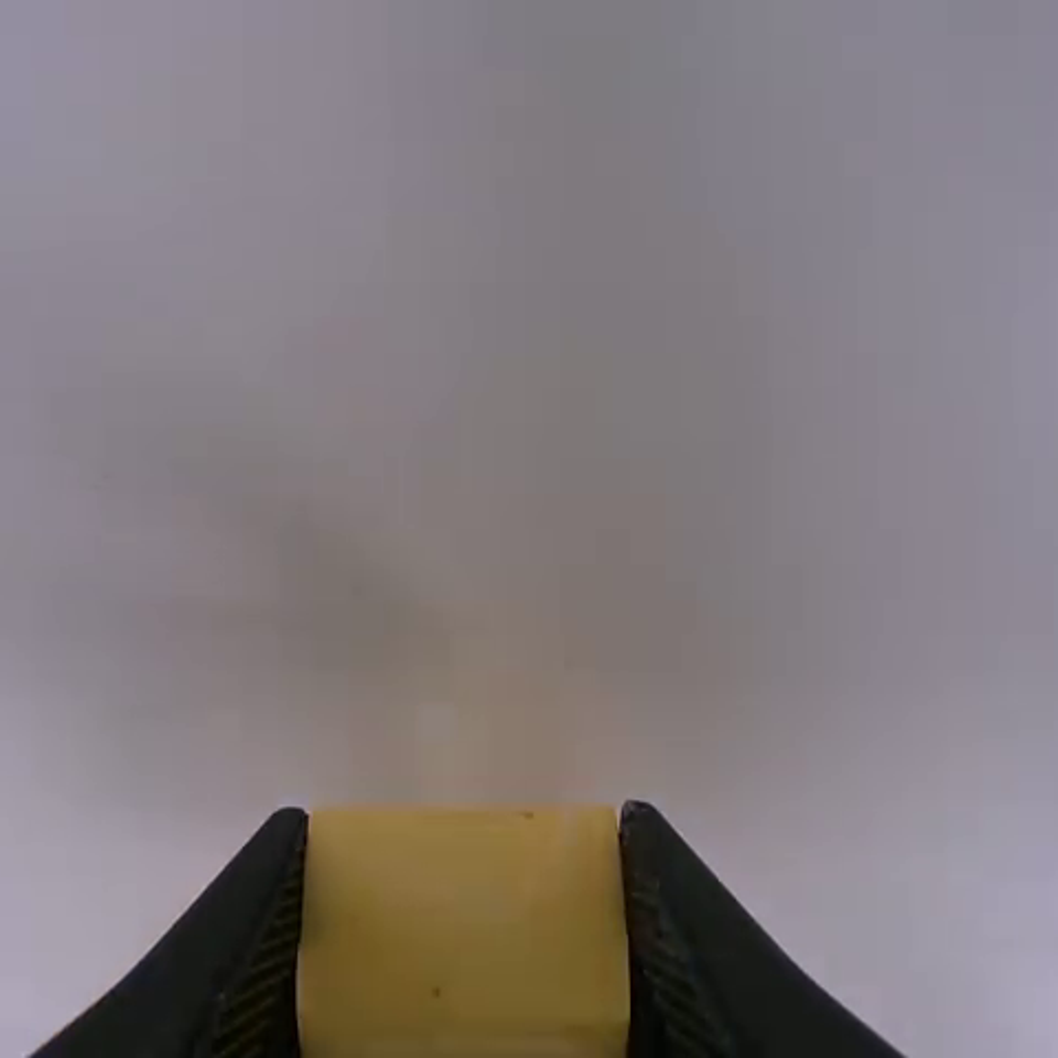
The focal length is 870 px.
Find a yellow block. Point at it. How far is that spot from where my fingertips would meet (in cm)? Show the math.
Where the fingertips would meet: at (463, 856), depth ≈ 9.5 cm
Yellow block: at (461, 931), depth ≈ 8.3 cm
Ahead = object depth - fingertip depth = 8.3 - 9.5 = -1.2 cm
Right of the fingertips ≈ 0.0 cm
Down from the fingertips ≈ 0.3 cm
Straight-line distance = sqrt(ahead^2 + right^2 + down^2) = sqrt((-1.2)^2 + 0.0^2 + 0.3^2) = 1.2 cm
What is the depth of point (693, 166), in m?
0.084
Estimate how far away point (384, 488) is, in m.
0.104
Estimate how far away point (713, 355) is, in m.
0.093
